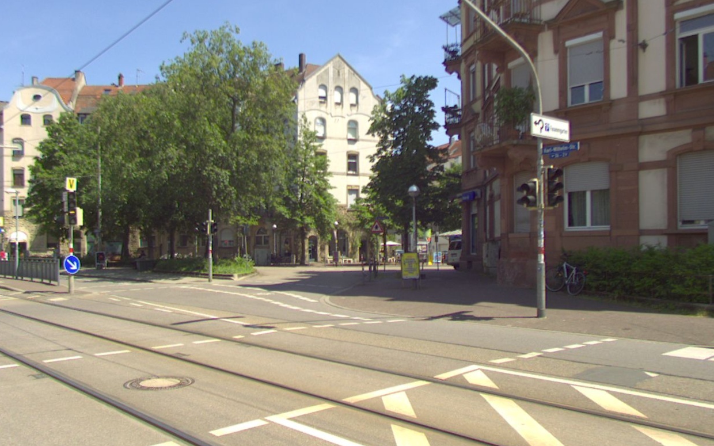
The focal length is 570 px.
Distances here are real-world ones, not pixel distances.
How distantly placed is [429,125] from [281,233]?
24.7 metres

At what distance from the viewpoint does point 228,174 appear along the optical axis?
96.3ft

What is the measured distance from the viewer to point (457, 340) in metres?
9.55

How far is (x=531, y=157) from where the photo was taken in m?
19.0

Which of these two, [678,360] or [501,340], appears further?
[501,340]

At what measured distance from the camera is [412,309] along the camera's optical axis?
15.0 meters

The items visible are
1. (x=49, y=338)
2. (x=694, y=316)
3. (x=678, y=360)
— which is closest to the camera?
(x=678, y=360)

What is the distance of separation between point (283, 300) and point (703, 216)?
39.6ft

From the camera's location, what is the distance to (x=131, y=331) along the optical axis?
10.5 metres

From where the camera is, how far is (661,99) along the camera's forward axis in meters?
16.9

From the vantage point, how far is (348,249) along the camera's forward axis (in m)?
58.7

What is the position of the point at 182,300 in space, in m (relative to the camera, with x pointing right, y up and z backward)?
(-5.42, -2.33, -17.33)

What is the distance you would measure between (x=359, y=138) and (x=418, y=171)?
36112 millimetres

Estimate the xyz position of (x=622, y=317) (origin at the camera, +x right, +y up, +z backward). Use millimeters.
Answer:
(5483, -1919, -12461)

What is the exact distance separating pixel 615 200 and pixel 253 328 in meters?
12.0

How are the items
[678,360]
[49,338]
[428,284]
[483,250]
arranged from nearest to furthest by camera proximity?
1. [678,360]
2. [49,338]
3. [428,284]
4. [483,250]

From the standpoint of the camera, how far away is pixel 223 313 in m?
13.5

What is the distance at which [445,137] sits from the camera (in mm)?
34039

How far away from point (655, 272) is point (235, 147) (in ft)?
67.3

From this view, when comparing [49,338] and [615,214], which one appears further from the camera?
[615,214]

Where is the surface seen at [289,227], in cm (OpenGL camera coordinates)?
(-580, -39, -4881)

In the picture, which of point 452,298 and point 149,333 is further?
point 452,298

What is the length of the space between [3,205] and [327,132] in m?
38.2
